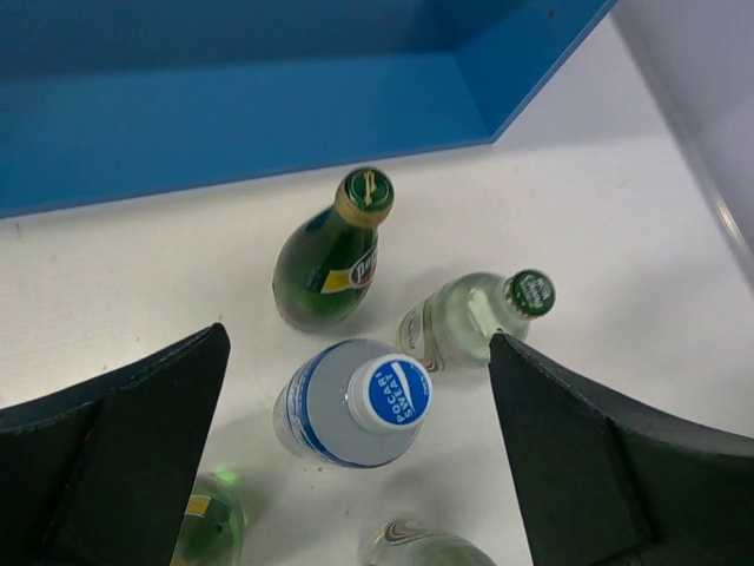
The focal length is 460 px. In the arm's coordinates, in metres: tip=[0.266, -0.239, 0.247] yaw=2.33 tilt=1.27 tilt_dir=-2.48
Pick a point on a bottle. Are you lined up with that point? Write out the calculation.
Bottle: at (351, 407)
Where the gripper would land if lowered vertically: (313, 378)
Offset right in the picture ≈ 0.011 m
Offset up in the picture ≈ -0.016 m
Picture right, in the arm's axes = (cos(yaw), sin(yaw)) = (cos(2.33), sin(2.33)) = (-0.688, 0.725)
Picture up, in the arm's axes = (-sin(yaw), cos(yaw)) = (-0.725, -0.688)
Move = offset right × picture right + offset up × picture up = 0.011 × (-0.688, 0.725) + (-0.016) × (-0.725, -0.688) = (0.004, 0.019) m
Target = tip + move = (0.266, -0.239) + (0.004, 0.019) = (0.270, -0.220) m
Distance to move = √(0.004² + 0.019²) = 0.019 m
Lined up (within 0.02 m)? 0.019 < 0.02, so yes
